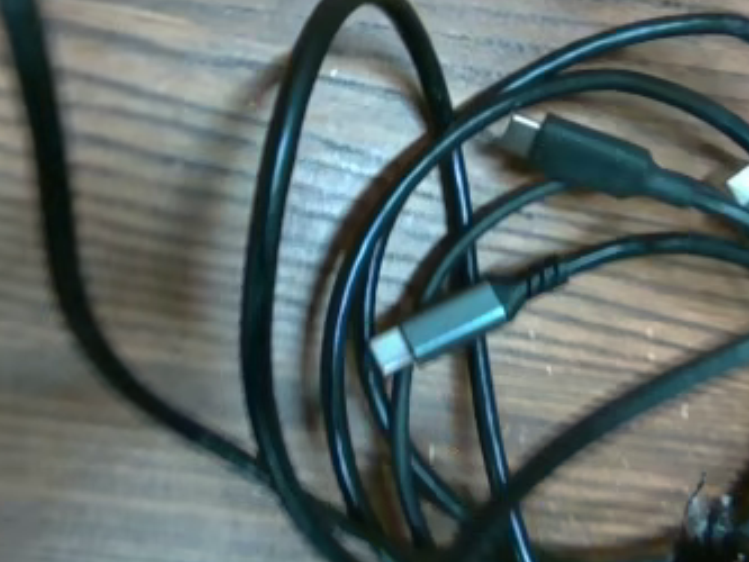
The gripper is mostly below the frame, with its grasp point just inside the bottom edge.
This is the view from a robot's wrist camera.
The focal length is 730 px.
Q: Quick check: fingertips to the small connector at pixel column 459, row 318, along the approach axis, how far? Answer in centimeters. No need to be exact.
A: About 6 cm along the axis.
Q: Should the TCP slide left or right to align with the small connector at pixel column 459, row 318?
A: Pretty sure it's right.
Q: What advance is still needed to bring the fingertips level with the silver connector at pixel column 520, row 133? Answer in centimeters. No need to be exact.
A: 9 cm or so.
